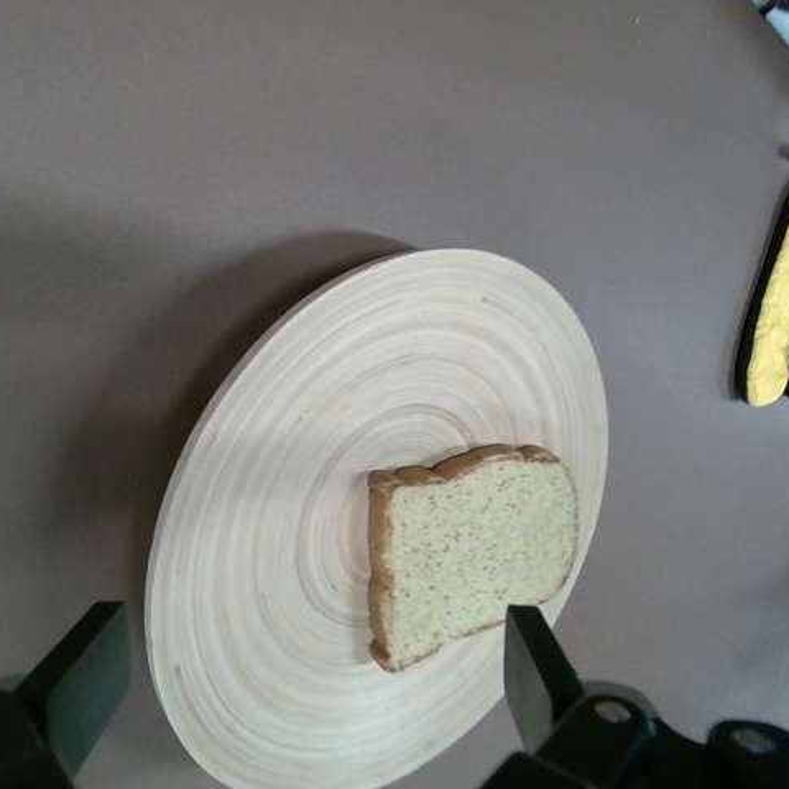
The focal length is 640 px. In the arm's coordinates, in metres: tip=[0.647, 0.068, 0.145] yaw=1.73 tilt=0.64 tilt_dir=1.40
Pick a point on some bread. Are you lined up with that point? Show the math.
Bread: pixel (474, 535)
Going straight down, the gripper lands at: (177, 505)
Offset right in the image: about 0.174 m
Offset up in the image: about -0.075 m
Image right, in the arm's axes = (cos(yaw), sin(yaw)) = (cos(1.73), sin(1.73)) = (-0.159, 0.987)
Image up, in the arm's axes = (-sin(yaw), cos(yaw)) = (-0.987, -0.159)
Move = offset right * image right + offset up * image up = 0.174 * (-0.159, 0.987) + (-0.075) * (-0.987, -0.159) = (0.046, 0.184) m
New position = tip + move = (0.647, 0.068) + (0.046, 0.184) = (0.693, 0.252) m
Distance to move = sqrt(0.046^2 + 0.184^2) = 0.190 m
Lined up (within 0.02 m)? 0.190 >= 0.02, so no
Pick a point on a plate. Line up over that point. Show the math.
Plate: pixel (426, 357)
Going straight down, the gripper lands at: (177, 505)
Offset right in the image: about 0.145 m
Offset up in the image: about 0.033 m
Image right, in the arm's axes = (cos(yaw), sin(yaw)) = (cos(1.73), sin(1.73)) = (-0.159, 0.987)
Image up, in the arm's axes = (-sin(yaw), cos(yaw)) = (-0.987, -0.159)
Move = offset right * image right + offset up * image up = 0.145 * (-0.159, 0.987) + 0.033 * (-0.987, -0.159) = (-0.056, 0.138) m
New position = tip + move = (0.647, 0.068) + (-0.056, 0.138) = (0.591, 0.206) m
Distance to move = sqrt((-0.056)^2 + 0.138^2) = 0.149 m
Lined up before the move (within 0.02 m)? 0.149 >= 0.02, so no
